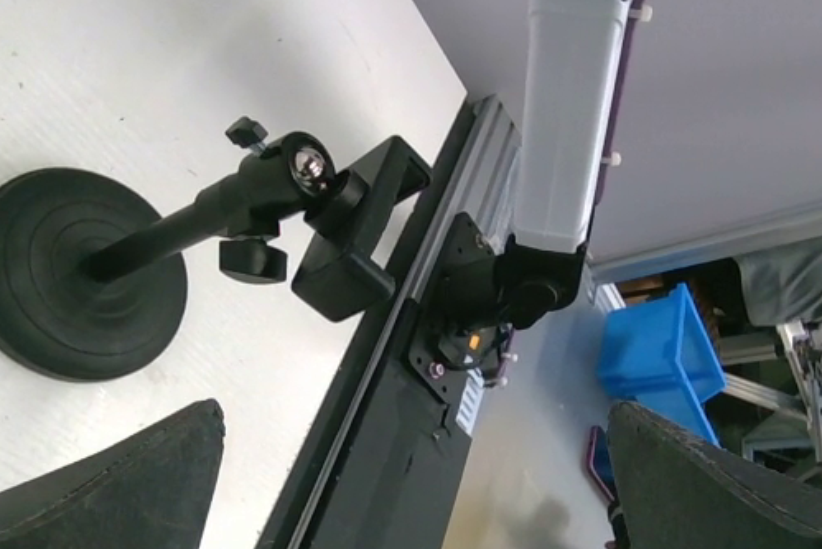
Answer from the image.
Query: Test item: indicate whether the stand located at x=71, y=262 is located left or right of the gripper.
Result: left
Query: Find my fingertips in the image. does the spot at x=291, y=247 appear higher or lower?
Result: higher
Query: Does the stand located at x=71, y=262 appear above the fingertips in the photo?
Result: yes
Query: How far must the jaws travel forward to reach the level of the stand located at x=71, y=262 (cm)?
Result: 14.8 cm
